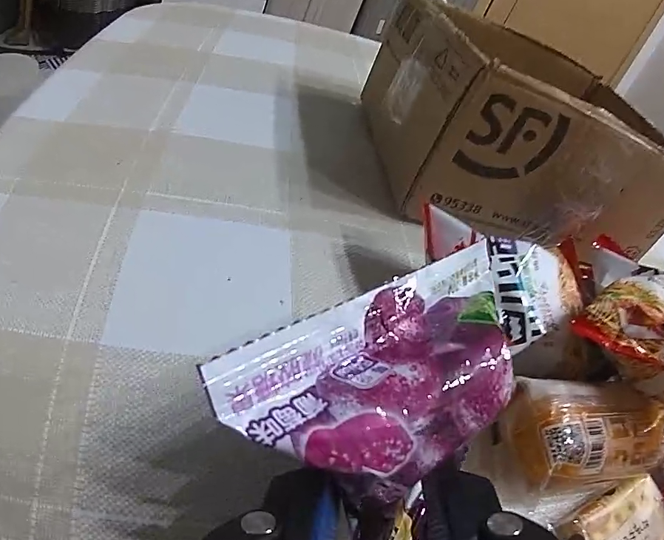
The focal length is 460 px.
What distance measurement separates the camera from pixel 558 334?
19.0 centimetres

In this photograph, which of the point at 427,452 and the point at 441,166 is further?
the point at 441,166

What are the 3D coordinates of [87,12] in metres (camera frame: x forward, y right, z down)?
(1.343, -0.945, -0.994)

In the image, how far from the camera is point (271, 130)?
1.056 ft

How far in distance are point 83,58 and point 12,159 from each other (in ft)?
0.554

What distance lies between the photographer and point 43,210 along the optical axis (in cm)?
20.4

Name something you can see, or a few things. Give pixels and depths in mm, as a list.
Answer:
- purple bag (389, 396): 91 mm
- table (49, 268): 181 mm

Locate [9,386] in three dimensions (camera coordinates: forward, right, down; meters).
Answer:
(0.138, -0.125, 0.039)

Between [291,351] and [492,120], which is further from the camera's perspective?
[492,120]

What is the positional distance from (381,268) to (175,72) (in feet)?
0.853

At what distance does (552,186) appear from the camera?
0.271m

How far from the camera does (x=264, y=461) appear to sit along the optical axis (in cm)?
15.3

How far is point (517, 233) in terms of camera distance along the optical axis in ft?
0.996

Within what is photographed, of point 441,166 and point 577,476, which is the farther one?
point 441,166

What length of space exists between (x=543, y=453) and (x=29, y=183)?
0.940ft

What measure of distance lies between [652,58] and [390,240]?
114.88 inches

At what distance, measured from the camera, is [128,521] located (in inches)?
4.81

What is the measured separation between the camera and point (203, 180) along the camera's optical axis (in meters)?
0.257
